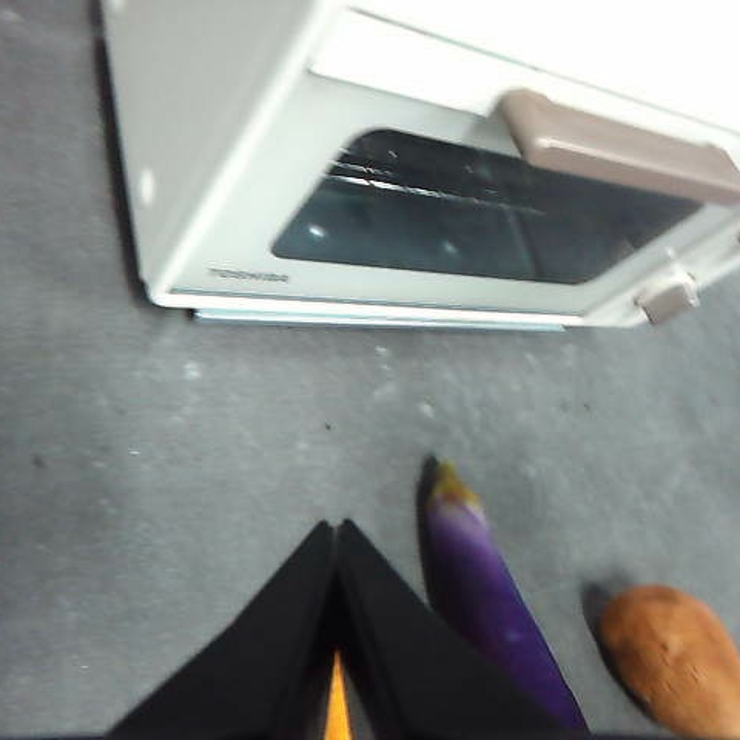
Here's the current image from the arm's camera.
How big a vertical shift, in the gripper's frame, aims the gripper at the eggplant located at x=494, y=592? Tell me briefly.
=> About 0.149 meters down.
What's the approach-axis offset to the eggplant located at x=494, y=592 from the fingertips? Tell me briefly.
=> 0.176 meters forward.
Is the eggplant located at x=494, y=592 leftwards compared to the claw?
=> No
